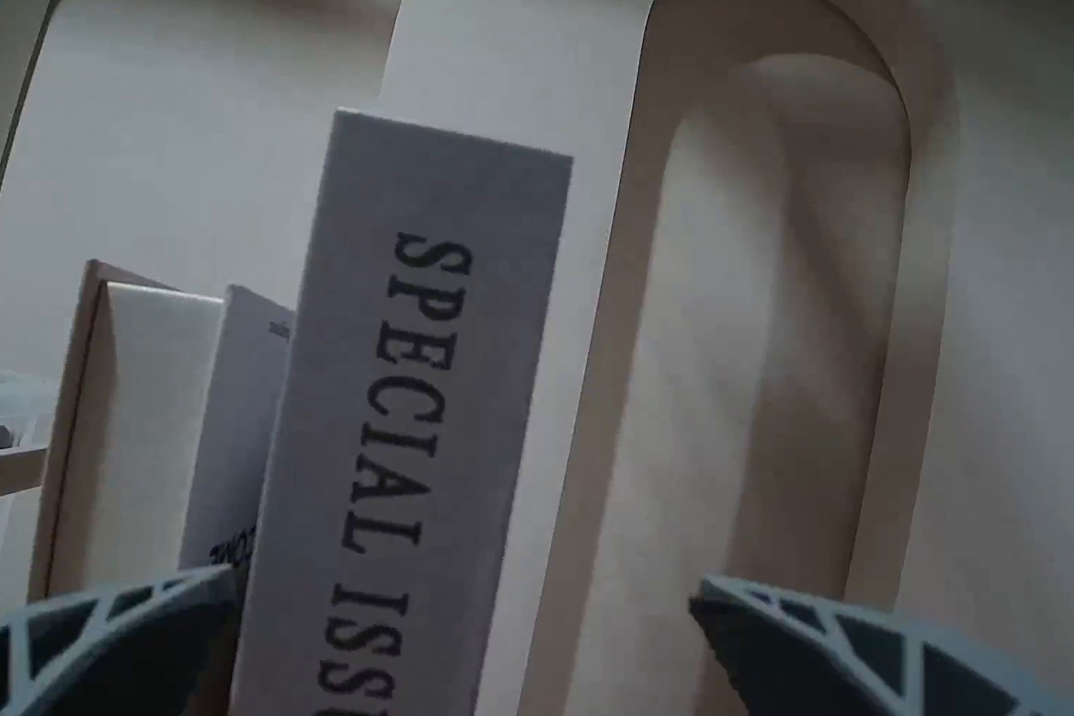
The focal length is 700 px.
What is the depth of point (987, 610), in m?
1.45
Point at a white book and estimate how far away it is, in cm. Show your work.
Pixel: (433, 239)
Opposite edges: (247, 598), (486, 641)
Span in the image = √((486 − 247)² + (641 − 598)²) = 243 px
Real span ≈ 4.0 cm
Distance = focal length × real span ÷ span in the image = 700 × 4.0 ÷ 243 = 11.5 cm
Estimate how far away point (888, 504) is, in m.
1.52
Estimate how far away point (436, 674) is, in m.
0.11
